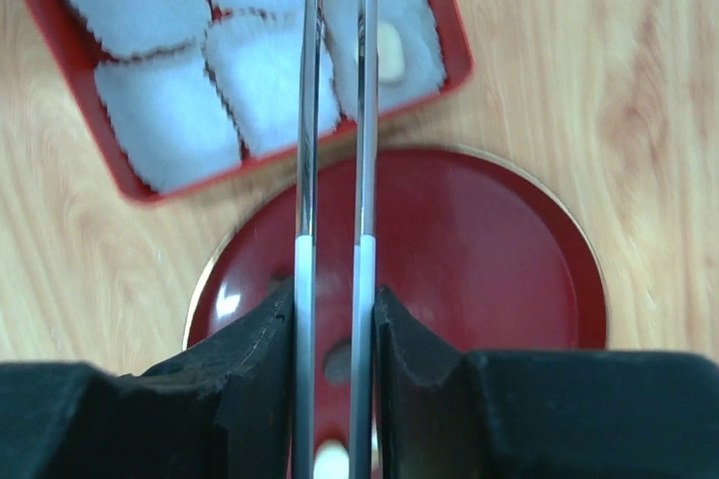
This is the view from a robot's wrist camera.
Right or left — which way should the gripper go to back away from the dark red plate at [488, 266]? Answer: left
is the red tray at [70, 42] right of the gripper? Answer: no
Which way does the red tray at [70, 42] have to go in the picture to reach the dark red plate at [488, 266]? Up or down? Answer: down
